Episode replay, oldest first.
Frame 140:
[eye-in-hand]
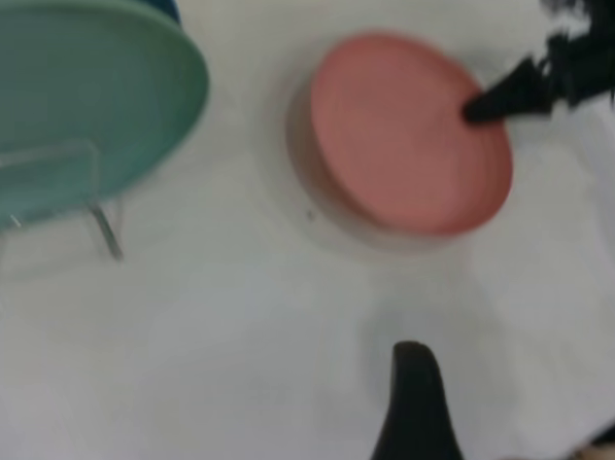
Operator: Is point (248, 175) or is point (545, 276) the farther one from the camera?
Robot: point (545, 276)
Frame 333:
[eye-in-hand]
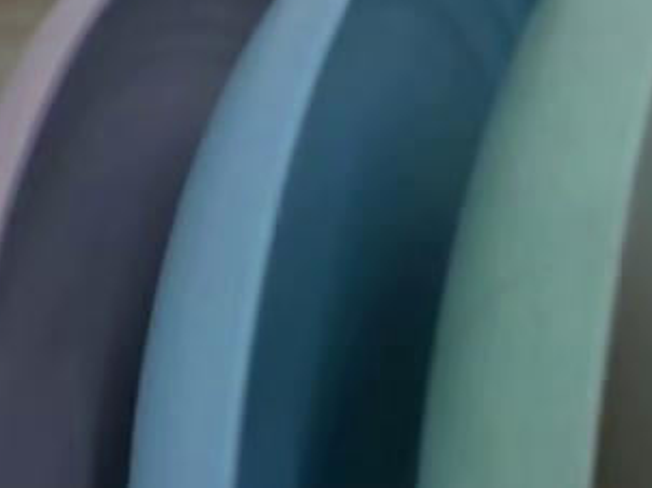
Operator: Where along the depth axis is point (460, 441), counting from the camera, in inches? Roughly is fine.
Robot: 6
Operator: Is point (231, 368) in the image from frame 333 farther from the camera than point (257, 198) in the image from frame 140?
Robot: no
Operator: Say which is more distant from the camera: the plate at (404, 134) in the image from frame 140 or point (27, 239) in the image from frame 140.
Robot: plate at (404, 134) in the image from frame 140
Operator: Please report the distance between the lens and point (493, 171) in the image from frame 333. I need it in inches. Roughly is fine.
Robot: 6
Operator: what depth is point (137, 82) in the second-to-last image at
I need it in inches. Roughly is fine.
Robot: 14
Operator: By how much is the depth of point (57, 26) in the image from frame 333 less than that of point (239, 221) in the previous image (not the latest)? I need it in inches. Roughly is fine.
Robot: 11
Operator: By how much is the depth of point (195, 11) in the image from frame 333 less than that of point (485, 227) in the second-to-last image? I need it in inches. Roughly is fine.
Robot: 15
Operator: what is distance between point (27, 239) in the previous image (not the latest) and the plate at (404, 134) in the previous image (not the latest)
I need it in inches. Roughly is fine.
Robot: 12
